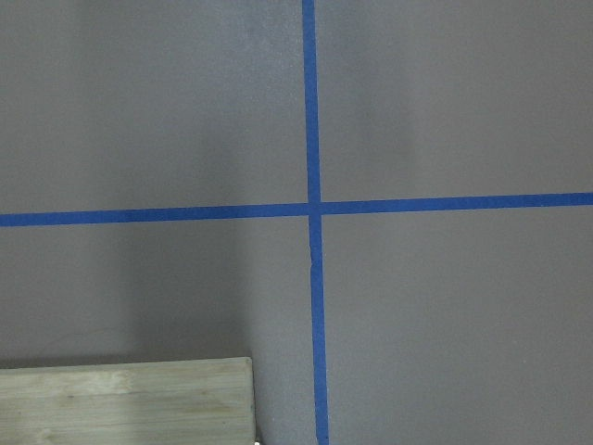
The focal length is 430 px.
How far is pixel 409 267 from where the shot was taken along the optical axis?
33.9cm

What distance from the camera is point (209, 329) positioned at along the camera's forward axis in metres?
0.339

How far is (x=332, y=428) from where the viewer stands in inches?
13.33

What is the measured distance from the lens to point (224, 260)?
0.339 metres

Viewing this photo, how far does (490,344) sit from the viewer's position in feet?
1.112

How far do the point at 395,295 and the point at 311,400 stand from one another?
0.106m

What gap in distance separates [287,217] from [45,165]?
197 mm

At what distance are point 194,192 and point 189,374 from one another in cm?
13.9

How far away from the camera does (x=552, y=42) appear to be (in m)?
0.340

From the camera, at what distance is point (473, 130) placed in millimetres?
340

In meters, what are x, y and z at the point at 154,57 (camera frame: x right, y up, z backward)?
(-0.114, 0.130, -0.340)

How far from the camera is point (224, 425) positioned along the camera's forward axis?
12.58 inches

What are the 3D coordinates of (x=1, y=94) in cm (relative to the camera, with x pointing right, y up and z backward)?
(-23.7, 10.1, -34.0)

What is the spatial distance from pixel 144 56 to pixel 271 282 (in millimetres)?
206

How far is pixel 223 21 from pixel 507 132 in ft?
0.792

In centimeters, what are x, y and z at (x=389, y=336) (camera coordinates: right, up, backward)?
(7.3, -9.2, -33.9)

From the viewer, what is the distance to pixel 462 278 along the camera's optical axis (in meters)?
0.339

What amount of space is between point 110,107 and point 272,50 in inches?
5.37
